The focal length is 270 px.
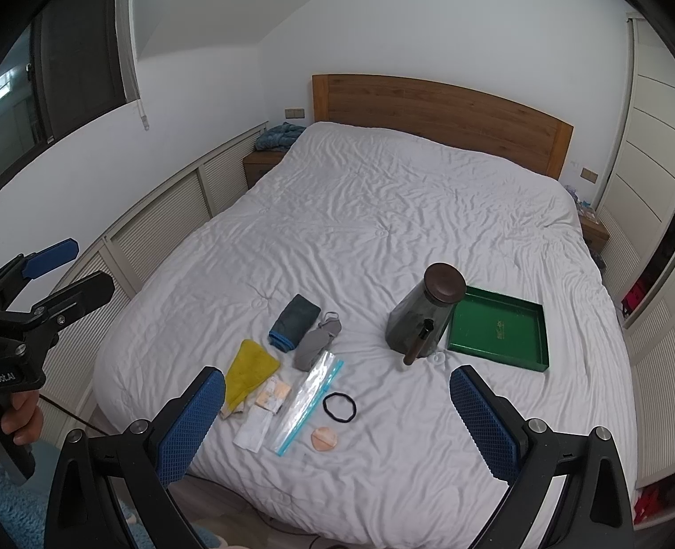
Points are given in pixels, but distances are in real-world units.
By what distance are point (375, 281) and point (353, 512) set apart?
25.52 inches

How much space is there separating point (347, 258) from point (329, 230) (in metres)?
0.181

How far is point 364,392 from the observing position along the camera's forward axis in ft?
2.011

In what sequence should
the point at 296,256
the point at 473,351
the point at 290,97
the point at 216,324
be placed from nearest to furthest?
the point at 473,351, the point at 216,324, the point at 296,256, the point at 290,97

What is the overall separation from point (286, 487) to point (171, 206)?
1661mm

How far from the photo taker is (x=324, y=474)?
0.472m

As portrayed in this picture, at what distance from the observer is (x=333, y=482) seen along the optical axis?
0.460 m

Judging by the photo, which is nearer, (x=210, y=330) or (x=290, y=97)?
(x=210, y=330)

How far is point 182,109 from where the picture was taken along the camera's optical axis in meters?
1.235

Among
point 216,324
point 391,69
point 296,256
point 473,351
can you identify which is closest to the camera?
point 473,351

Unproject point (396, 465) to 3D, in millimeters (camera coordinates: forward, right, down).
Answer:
(485, 128, 410)

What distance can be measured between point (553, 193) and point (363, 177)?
43.99 inches

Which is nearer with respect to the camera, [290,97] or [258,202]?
[258,202]

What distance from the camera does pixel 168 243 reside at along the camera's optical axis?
1543 mm

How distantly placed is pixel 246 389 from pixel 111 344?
56.9 cm

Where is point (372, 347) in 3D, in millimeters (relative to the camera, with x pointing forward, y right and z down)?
(700, 90, 189)

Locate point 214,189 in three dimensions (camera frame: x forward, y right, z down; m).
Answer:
(1.755, -0.863, -0.604)

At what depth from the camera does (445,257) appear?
3.044 feet

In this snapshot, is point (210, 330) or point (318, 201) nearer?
point (210, 330)

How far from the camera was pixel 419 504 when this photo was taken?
41.2 centimetres

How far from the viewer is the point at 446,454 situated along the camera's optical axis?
48.9cm

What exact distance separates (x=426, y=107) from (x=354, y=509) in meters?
2.085

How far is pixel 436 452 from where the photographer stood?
0.496 m
